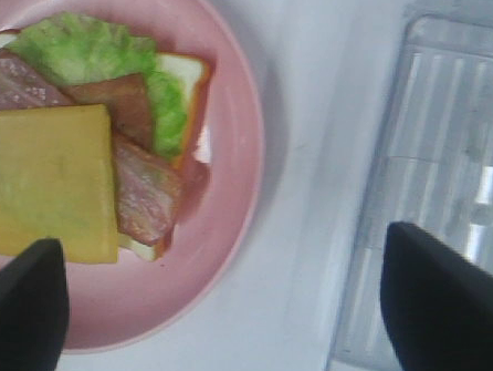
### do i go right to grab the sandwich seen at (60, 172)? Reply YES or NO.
NO

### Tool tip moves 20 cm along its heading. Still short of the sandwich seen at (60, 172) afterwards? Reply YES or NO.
NO

